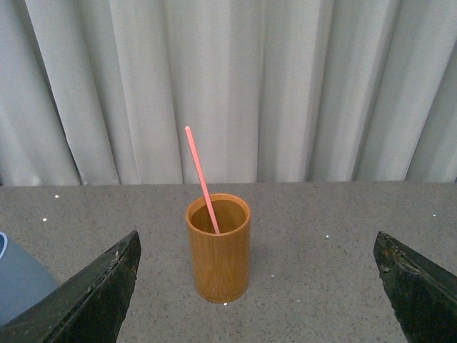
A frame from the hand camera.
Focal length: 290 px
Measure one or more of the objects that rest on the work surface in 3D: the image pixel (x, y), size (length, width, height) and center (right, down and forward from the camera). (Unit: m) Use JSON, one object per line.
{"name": "brown cup", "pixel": [221, 261], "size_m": [0.080, 0.077, 0.126], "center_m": [-0.011, 0.107, 0.383]}

